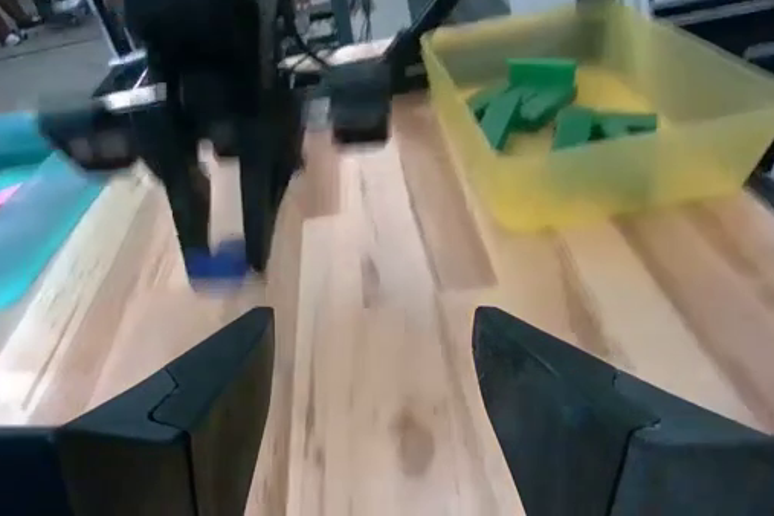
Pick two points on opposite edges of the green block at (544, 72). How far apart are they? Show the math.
Actual size ≈ 6.2 cm
Endpoints: (509, 72), (574, 72)
Size in pixels = 574 − 509 = 65 px
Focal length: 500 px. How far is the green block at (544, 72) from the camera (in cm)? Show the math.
Distance = focal length × actual size ÷ size in pixels = 500 × 6.2 ÷ 65 = 47.7 cm
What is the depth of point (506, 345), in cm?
9.0
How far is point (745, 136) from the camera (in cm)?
30.3
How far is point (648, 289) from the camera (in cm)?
29.2
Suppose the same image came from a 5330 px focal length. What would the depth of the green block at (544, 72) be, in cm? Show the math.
Distance = focal length × actual size ÷ size in pixels = 5330 × 6.2 ÷ 65 = 508.4 cm
